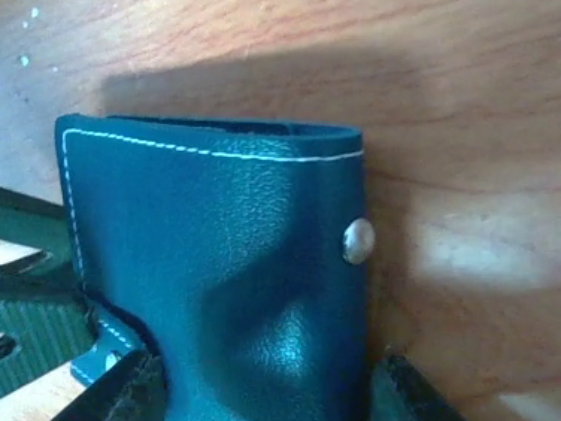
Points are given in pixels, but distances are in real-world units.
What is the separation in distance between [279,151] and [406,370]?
0.036 meters

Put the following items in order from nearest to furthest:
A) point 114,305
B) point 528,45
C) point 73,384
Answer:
point 528,45 < point 114,305 < point 73,384

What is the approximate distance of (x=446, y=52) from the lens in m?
0.079

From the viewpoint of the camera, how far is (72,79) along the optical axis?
0.145 metres

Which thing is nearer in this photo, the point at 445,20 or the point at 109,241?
the point at 445,20

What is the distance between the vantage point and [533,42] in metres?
0.071

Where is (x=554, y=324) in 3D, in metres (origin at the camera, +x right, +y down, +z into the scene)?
(0.036, 0.015, 0.078)

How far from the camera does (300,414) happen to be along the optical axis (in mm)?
89

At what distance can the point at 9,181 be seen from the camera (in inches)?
7.24

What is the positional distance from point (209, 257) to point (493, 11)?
0.177 feet

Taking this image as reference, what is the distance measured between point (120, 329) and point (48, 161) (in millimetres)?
68

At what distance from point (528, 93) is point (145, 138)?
0.059m

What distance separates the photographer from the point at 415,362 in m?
0.094

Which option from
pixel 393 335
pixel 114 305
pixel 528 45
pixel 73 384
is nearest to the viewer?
pixel 528 45

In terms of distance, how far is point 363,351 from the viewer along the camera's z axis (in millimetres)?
91

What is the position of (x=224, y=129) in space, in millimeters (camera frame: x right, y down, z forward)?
(-9, -13, 96)

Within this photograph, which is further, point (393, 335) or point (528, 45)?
point (393, 335)

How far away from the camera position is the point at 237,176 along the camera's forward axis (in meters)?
0.084

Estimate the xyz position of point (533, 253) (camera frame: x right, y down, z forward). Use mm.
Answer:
(33, 6, 77)

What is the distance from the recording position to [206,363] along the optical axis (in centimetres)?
10.0

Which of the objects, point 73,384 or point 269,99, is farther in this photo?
point 73,384

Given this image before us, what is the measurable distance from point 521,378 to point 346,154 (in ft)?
0.130

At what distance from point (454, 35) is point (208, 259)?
4.9 centimetres
